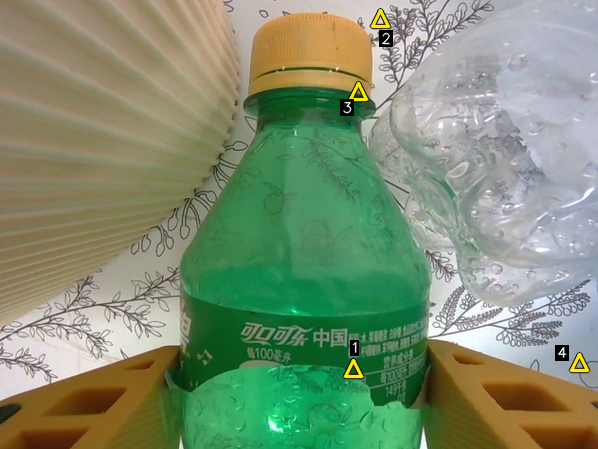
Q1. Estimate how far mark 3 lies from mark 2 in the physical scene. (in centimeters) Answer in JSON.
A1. {"result_cm": 5.2}

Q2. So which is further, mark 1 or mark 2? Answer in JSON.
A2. {"result": "mark 2"}

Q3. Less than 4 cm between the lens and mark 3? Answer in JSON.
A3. {"result": false}

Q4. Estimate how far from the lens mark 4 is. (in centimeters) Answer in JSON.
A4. {"result_cm": 12.1}

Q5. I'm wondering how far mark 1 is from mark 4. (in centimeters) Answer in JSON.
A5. {"result_cm": 9.8}

